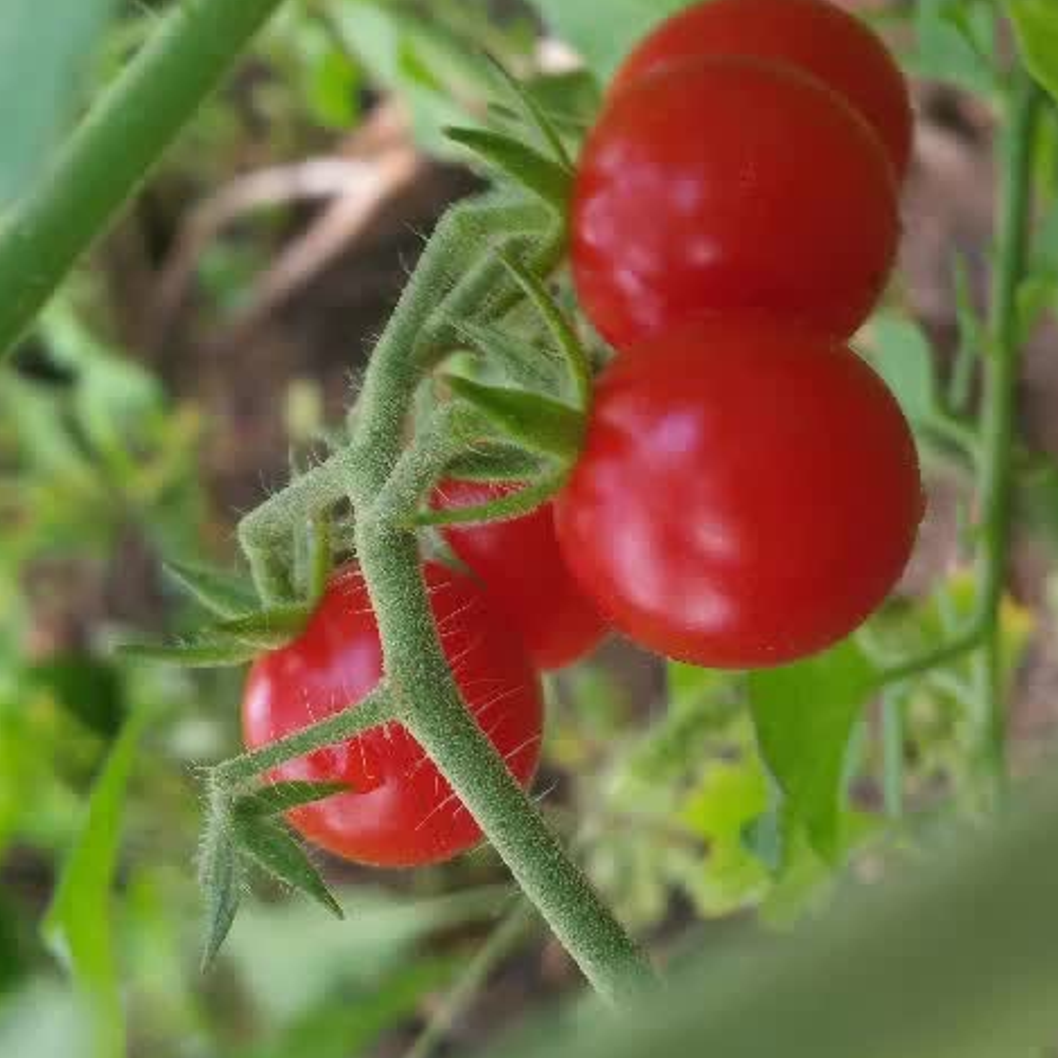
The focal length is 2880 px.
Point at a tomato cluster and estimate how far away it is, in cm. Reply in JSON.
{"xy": [675, 420], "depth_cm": 20.8}
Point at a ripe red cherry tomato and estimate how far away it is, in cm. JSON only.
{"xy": [741, 492], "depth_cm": 20.3}
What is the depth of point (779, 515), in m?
0.206
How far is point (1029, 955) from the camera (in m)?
0.100
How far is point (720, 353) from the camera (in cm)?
21.0
